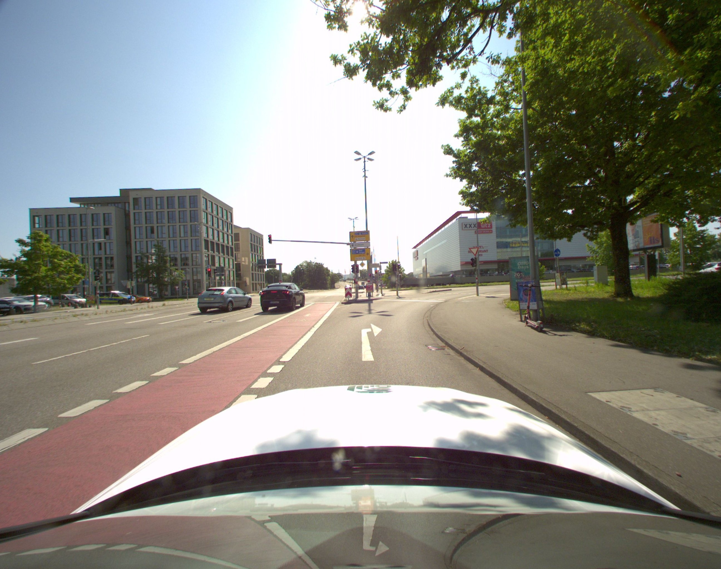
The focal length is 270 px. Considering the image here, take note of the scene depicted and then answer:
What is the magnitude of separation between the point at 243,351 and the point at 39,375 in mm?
3332

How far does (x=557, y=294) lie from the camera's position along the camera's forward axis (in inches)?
634

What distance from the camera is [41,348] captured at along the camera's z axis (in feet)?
23.4

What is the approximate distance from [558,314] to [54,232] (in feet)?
326

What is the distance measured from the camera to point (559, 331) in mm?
6809

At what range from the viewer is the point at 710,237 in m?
53.5

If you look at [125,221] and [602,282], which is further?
[125,221]

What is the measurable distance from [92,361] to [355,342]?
5708mm

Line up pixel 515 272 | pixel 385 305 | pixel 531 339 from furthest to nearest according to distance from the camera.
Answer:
1. pixel 385 305
2. pixel 515 272
3. pixel 531 339

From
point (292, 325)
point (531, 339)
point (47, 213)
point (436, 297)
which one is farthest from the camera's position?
point (47, 213)

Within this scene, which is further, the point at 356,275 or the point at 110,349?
the point at 356,275

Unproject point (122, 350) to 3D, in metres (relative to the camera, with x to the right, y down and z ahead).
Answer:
(-6.06, 1.67, 6.73)

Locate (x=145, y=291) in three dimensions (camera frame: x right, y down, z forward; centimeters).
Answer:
(-5337, 215, 6543)

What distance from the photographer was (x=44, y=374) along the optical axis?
491 cm

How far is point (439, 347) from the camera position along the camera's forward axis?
6434 mm

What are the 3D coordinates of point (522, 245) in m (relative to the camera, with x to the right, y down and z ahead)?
(32.04, -7.49, 55.01)

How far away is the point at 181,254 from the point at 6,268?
48272 millimetres

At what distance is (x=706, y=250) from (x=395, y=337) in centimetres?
7926

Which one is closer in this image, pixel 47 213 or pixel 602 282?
pixel 602 282

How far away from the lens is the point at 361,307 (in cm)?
1673

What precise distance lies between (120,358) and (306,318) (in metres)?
6.83

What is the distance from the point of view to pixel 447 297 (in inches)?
865

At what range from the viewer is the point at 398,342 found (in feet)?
23.1
